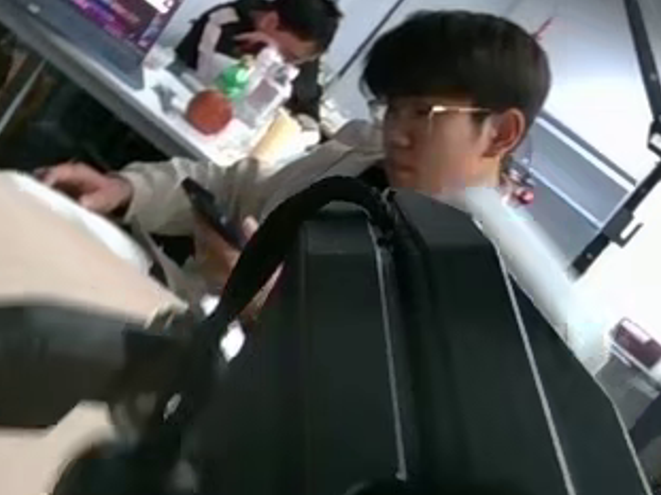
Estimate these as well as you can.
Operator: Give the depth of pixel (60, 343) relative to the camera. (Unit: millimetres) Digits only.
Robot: 166
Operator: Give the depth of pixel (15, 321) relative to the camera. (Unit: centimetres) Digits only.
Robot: 16.1
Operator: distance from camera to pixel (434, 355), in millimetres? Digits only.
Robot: 69
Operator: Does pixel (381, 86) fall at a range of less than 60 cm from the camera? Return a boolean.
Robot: False
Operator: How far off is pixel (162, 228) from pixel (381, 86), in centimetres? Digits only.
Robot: 36.5
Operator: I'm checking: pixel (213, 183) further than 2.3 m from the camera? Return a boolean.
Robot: False
